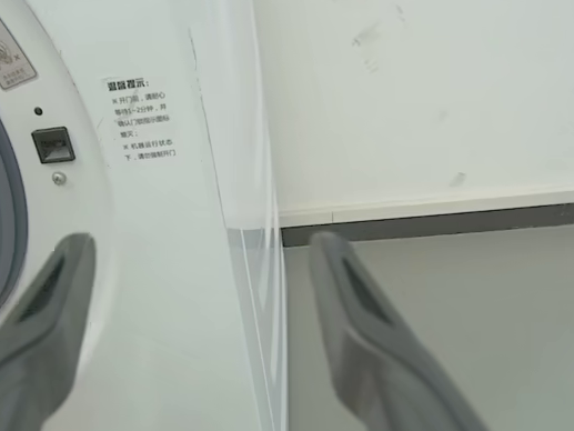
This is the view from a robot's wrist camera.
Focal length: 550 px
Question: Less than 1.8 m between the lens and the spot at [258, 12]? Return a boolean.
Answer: True

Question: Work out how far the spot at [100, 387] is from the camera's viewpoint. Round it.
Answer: About 0.40 m.

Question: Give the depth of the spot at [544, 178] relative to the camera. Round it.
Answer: About 0.99 m.

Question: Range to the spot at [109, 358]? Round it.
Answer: About 0.39 m.

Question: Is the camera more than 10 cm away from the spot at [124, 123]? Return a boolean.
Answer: True

